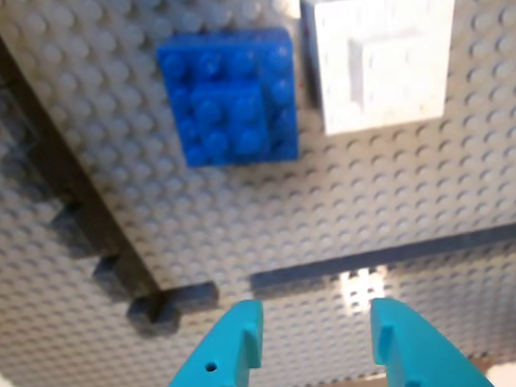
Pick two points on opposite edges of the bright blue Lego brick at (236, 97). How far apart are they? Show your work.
Physical size ≈ 2.8 cm
Opposite edges: (171, 102), (293, 93)
Size in the image = √((293 - 171)² + (102 - 93)²) = 122 px
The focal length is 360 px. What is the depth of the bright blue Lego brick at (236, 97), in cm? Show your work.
Depth = focal length × physical size / size in the image = 360 × 2.8 / 122 = 8.3 cm
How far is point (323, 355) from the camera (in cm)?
19.0
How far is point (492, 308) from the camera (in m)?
0.177
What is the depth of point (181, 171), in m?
0.118
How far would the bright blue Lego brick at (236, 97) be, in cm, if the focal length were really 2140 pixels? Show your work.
Depth = focal length × physical size / size in the image = 2140 × 2.8 / 122 = 49.1 cm
